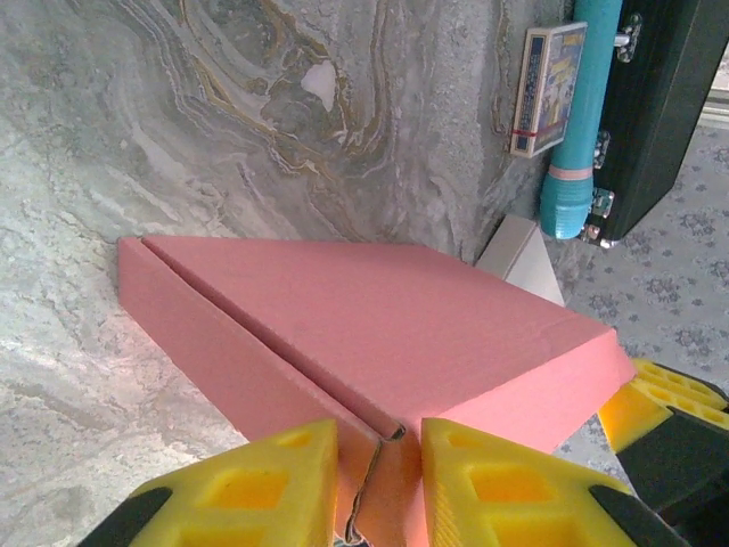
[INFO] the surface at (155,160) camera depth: 16.1 centimeters
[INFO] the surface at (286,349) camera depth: 11.8 centimeters
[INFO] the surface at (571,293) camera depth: 66.9 centimeters
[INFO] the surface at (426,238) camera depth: 31.5 centimeters
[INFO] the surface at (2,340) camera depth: 14.7 centimeters
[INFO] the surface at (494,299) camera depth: 22.2 centimeters
